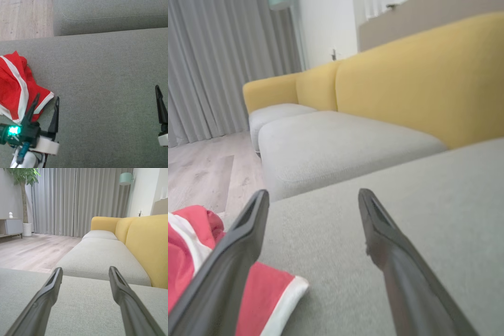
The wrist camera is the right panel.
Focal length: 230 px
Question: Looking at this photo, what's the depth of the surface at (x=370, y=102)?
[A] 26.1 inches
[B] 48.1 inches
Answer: B

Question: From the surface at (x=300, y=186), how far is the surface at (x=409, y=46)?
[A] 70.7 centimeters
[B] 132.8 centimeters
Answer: A

